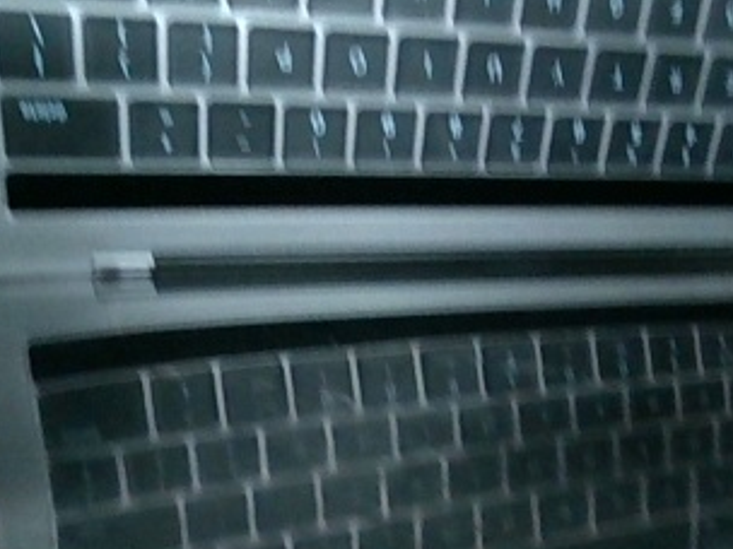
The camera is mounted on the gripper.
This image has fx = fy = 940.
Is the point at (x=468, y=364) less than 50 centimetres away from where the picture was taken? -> Yes.
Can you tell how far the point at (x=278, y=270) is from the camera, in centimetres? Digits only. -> 26.0
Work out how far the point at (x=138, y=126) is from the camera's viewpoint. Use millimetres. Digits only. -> 235
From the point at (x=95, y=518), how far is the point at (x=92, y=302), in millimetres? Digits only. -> 97
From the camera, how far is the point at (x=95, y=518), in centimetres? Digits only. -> 14.9
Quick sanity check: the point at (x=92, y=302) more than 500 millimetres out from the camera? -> No.
